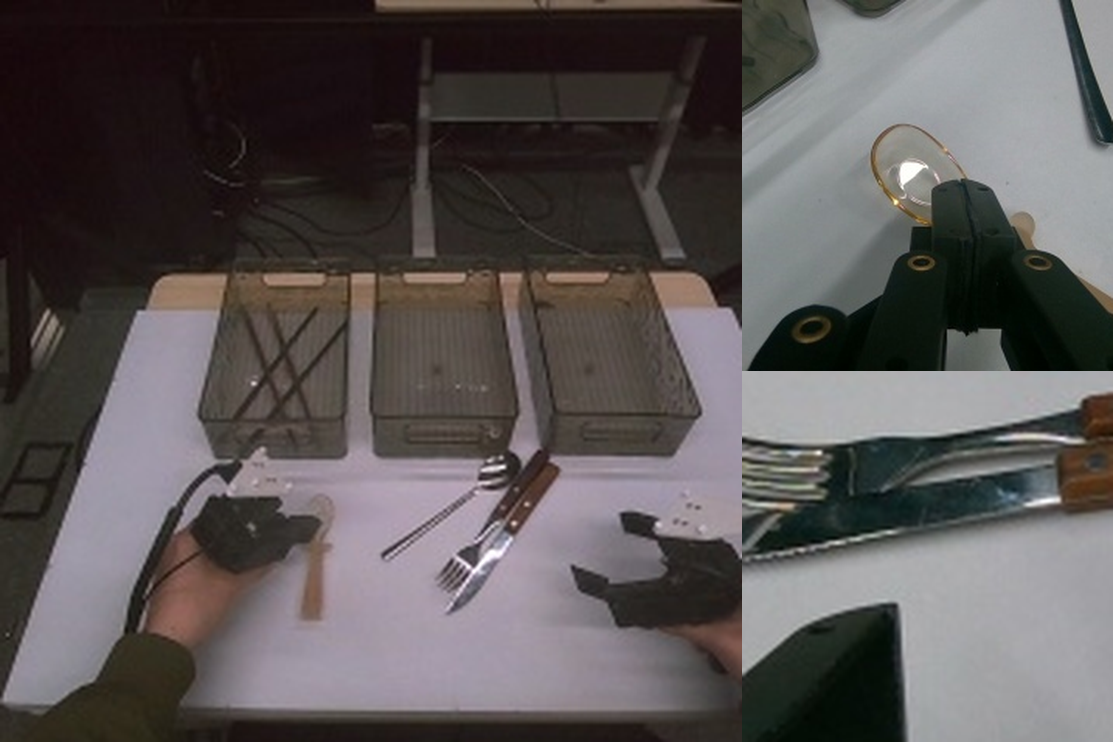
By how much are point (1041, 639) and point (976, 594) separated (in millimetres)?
20

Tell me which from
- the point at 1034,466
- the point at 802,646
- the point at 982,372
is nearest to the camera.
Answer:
the point at 802,646

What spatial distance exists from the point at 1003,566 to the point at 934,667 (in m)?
0.03

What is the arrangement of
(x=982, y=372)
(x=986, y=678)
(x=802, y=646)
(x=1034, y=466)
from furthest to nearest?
1. (x=982, y=372)
2. (x=1034, y=466)
3. (x=986, y=678)
4. (x=802, y=646)

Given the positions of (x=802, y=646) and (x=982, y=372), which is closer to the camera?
(x=802, y=646)

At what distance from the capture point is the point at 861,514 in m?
0.18

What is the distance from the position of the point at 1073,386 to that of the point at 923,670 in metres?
0.09

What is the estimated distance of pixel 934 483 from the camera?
0.18 meters

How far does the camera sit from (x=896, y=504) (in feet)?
0.60

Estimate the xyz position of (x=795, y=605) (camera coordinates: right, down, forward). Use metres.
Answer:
(-0.027, 0.011, 0.177)

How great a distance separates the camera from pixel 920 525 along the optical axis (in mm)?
176

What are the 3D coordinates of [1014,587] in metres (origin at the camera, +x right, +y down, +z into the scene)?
(0.019, 0.007, 0.164)

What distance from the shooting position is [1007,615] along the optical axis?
0.523ft

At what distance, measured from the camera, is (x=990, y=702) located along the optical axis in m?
0.15

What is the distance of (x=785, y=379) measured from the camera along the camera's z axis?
0.770ft

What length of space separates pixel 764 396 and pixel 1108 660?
134mm

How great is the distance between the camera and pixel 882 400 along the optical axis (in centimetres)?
21.8

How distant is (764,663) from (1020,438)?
0.12m

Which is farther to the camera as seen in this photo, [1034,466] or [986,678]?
[1034,466]

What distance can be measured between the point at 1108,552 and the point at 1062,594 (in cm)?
1.4

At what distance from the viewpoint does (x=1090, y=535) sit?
167 millimetres

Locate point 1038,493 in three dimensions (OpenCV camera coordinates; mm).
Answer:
(25, -14, 173)
